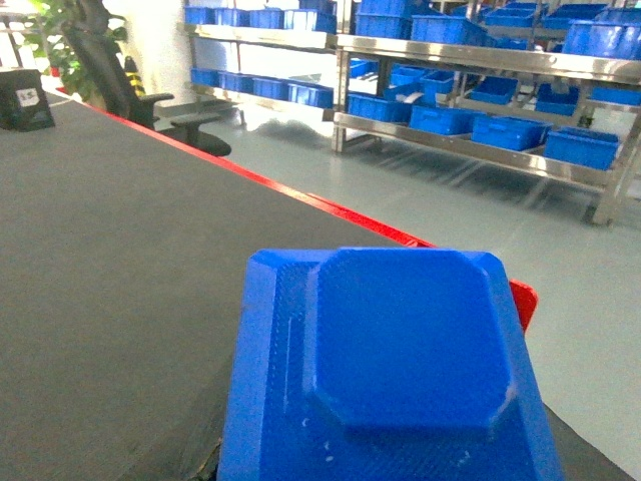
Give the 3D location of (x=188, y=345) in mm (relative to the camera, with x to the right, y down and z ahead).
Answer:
(-133, 89, 380)

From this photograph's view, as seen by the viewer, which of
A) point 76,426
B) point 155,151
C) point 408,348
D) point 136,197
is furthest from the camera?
point 155,151

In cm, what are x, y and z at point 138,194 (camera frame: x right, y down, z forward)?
(-32.2, -9.5, 68.0)

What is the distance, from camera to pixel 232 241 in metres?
0.56

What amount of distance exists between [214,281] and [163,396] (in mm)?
167

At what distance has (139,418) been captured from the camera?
30.8 centimetres

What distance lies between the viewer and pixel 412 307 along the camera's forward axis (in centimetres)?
6.5

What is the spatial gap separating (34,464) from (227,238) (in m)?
0.34

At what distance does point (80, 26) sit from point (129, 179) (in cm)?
130.6

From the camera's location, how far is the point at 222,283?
46.8 cm

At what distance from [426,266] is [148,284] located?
1.478 ft

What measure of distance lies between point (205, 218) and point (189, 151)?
0.34 meters

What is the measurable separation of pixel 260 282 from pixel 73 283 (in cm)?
47.7

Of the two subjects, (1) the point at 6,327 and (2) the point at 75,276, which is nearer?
(1) the point at 6,327

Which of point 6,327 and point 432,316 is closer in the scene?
point 432,316

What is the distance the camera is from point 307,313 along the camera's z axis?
2.51 inches

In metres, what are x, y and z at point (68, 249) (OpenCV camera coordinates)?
(-0.337, -0.003, 0.520)

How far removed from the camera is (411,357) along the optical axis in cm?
6.2

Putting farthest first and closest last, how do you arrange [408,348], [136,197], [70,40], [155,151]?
[70,40], [155,151], [136,197], [408,348]

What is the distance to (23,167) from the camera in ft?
2.53

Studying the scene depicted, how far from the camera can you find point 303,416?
0.198ft

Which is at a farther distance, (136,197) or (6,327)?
(136,197)

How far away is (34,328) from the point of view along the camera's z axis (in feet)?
1.28
